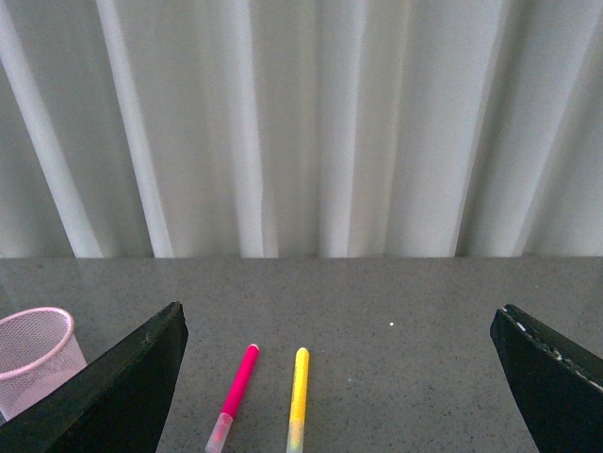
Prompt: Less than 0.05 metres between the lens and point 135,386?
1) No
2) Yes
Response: 1

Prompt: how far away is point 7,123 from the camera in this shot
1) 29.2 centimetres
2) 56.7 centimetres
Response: 2

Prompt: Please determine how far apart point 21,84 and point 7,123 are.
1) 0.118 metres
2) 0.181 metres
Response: 1

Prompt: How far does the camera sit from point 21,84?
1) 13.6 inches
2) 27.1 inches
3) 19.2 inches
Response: 3

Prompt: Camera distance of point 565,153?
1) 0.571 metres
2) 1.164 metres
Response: 1

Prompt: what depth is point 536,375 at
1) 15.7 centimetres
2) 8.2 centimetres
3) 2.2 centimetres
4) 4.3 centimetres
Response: 2

